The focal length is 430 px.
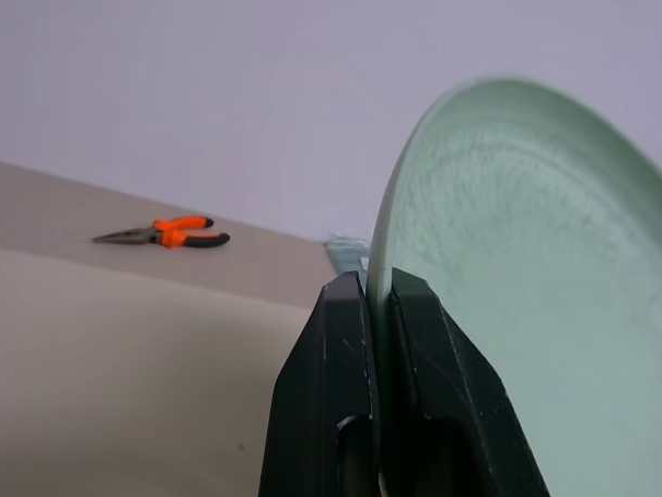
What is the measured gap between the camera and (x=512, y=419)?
6.1cm

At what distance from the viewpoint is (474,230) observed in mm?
142

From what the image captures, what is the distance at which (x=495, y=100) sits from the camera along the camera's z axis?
0.502 ft

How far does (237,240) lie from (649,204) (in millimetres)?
475

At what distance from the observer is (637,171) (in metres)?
0.182

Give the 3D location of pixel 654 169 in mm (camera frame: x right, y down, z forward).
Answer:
(136, -33, 180)

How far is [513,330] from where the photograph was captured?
138 millimetres

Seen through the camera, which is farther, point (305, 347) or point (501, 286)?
point (501, 286)

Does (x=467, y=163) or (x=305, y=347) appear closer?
(x=305, y=347)

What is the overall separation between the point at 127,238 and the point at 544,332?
438mm

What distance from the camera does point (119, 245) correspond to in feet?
1.504

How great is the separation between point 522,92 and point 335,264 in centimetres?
48.0

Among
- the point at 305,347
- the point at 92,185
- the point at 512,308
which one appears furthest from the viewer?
the point at 92,185

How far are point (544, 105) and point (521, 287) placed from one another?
7.3cm

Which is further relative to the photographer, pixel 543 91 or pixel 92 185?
pixel 92 185

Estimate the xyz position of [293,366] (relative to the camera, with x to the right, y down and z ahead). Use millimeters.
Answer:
(-6, 18, 66)

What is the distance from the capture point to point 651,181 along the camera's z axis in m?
0.182

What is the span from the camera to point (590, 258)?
175mm

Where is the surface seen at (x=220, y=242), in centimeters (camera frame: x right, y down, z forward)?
(-13.9, -0.7, 54.5)

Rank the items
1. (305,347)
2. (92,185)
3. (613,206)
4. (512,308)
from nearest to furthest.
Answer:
1. (305,347)
2. (512,308)
3. (613,206)
4. (92,185)

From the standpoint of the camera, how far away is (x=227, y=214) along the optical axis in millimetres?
623

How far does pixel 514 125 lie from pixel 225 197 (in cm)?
49.8
